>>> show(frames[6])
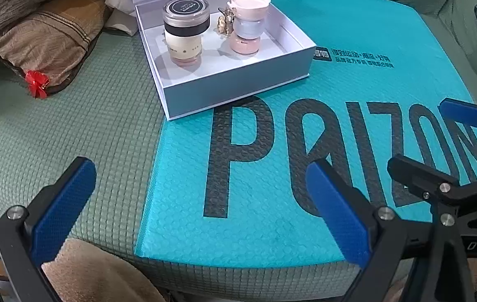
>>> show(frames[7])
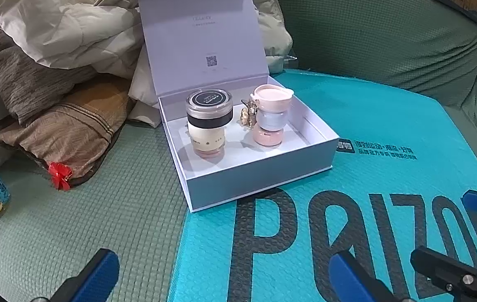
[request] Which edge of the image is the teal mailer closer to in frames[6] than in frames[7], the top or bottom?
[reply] Top.
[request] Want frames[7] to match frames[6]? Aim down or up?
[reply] Down.
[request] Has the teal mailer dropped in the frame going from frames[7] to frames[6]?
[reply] No.
